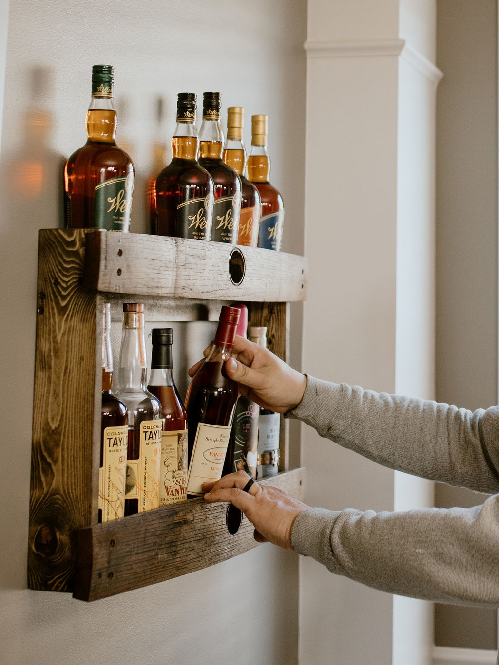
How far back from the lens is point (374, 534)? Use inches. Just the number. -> 61.1
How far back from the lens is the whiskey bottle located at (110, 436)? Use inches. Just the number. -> 60.5
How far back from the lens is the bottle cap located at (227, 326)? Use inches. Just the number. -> 67.5
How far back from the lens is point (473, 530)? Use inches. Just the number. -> 59.5
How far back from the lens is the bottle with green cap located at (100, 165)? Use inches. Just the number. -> 60.7
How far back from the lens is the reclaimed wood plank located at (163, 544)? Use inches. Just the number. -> 62.9
